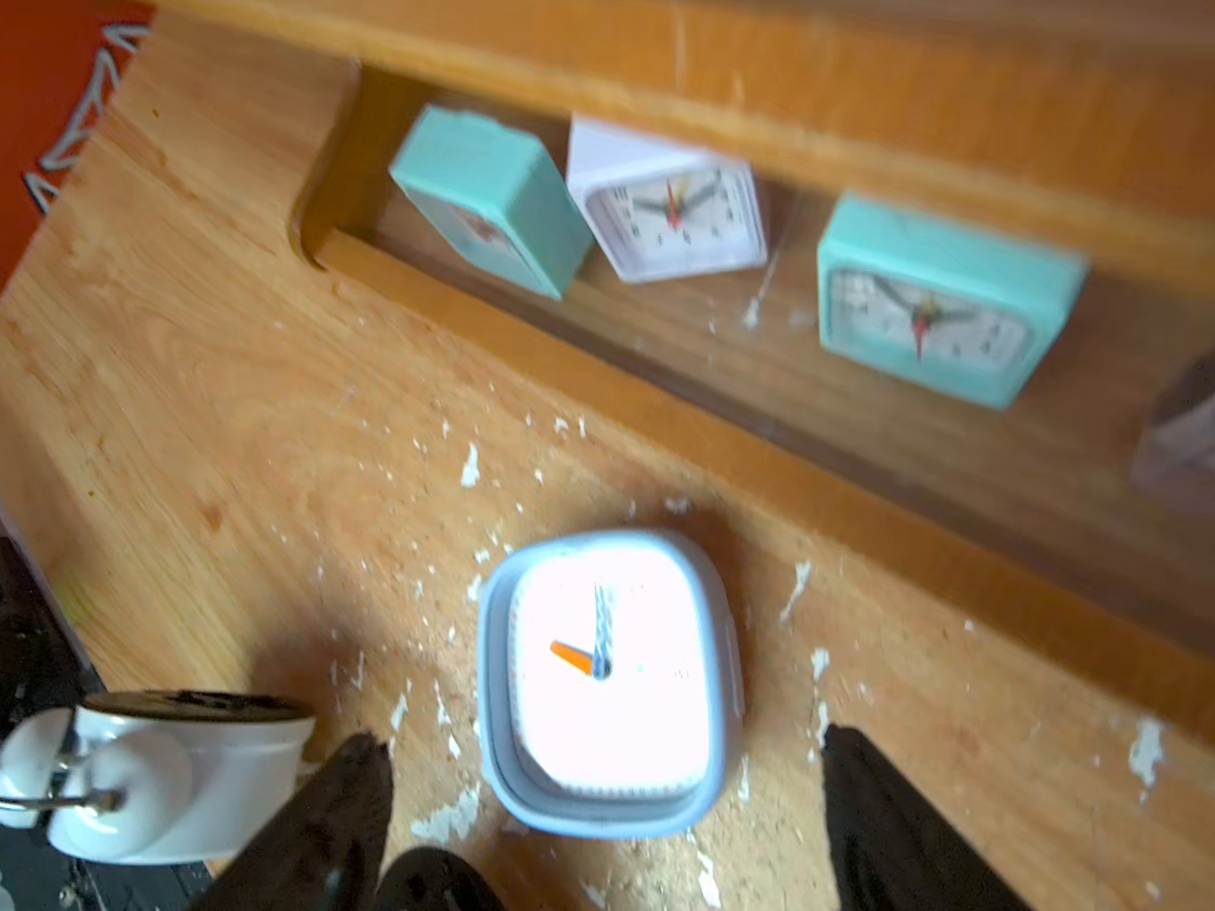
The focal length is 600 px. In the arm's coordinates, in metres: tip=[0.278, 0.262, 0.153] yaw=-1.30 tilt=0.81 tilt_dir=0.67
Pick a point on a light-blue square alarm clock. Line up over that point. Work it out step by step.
Light-blue square alarm clock: at (945, 303)
Where the gripper would land: (739, 676)
Offset right in the image ≈ 0.067 m
Offset up in the image ≈ 0.095 m
Image right, in the arm's axes = (cos(yaw), sin(yaw)) = (cos(-1.30), sin(-1.30)) = (0.267, -0.964)
Image up, in the arm's axes = (-sin(yaw), cos(yaw)) = (0.964, 0.267)
Move = offset right * image right + offset up * image up = 0.067 * (0.267, -0.964) + 0.095 * (0.964, 0.267) = (0.109, -0.039) m
Goal = tip + move = (0.278, 0.262) + (0.109, -0.039) = (0.387, 0.223) m
Distance to move = sqrt(0.109^2 + (-0.039)^2) = 0.116 m
Lined up before the move (within 0.02 m)? 0.116 >= 0.02, so no
